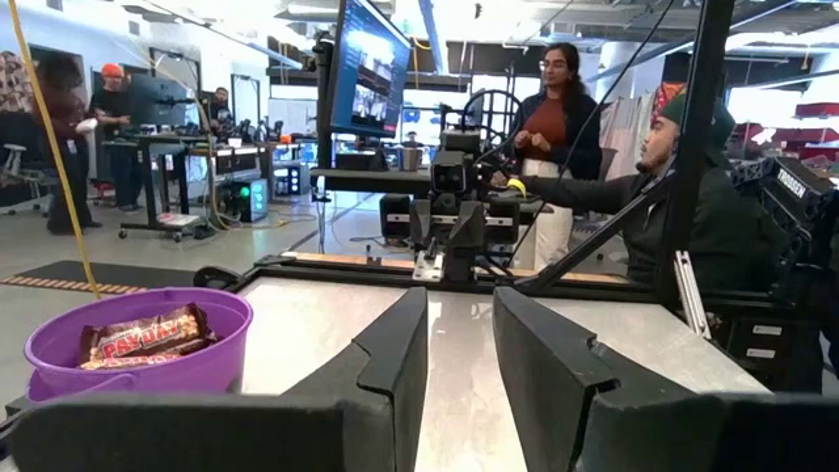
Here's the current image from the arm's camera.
Prompt: Is the purple bucket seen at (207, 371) within a radius of 500 millimeters around the gripper fingertips?
(1) Yes (2) No
Response: 1

Prompt: Is the dark brown candy bar seen at (147, 336) within a radius of 700 millimeters around the gripper fingertips?
(1) Yes (2) No
Response: 1

